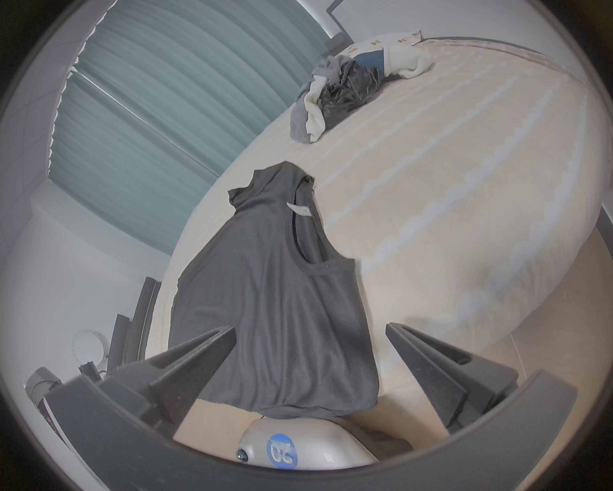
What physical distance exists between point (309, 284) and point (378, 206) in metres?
0.109

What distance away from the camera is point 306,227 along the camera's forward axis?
8.34 inches

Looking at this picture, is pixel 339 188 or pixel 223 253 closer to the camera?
pixel 339 188

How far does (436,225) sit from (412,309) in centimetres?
7.1

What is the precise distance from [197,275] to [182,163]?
1651 millimetres

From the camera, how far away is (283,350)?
153 millimetres

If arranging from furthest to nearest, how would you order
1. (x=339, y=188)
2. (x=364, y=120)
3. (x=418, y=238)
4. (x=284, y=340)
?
(x=364, y=120) > (x=339, y=188) > (x=284, y=340) > (x=418, y=238)

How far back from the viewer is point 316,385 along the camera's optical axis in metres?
0.119

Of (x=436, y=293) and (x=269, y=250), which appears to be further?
(x=269, y=250)

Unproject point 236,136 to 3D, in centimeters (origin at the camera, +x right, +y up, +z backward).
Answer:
(-66.7, 103.4, -132.4)

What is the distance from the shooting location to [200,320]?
29.6 centimetres

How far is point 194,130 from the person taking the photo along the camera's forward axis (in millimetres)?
1170

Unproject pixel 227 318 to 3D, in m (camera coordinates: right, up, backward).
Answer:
(-0.128, -0.117, -0.241)

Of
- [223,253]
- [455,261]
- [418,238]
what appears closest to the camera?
[455,261]

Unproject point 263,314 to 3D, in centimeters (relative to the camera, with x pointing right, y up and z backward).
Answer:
(-5.3, -8.6, -19.6)

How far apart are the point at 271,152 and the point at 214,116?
1.248 m

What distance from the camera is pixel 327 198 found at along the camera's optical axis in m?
0.225

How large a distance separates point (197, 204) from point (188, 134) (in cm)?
81.3

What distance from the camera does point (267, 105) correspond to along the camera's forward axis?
1183 millimetres

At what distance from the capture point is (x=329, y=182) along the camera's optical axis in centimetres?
24.0

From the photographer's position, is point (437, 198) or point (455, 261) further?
point (437, 198)

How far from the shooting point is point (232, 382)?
0.177 meters

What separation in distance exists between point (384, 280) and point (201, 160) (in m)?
1.925
